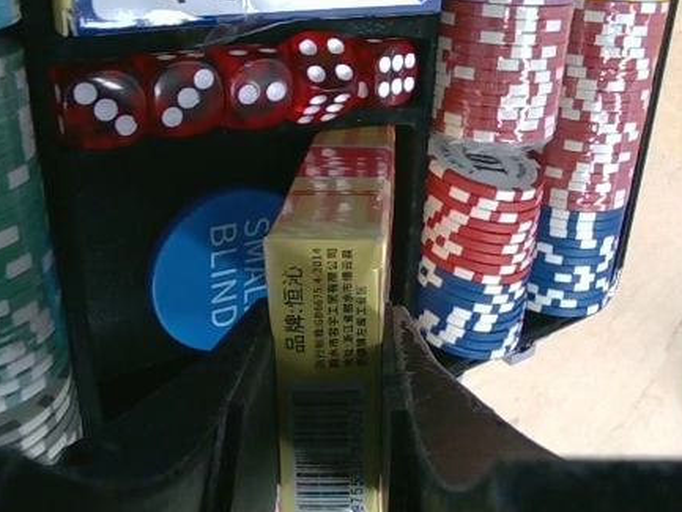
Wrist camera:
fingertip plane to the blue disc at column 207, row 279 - 3 centimeters
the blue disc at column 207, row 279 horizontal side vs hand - left
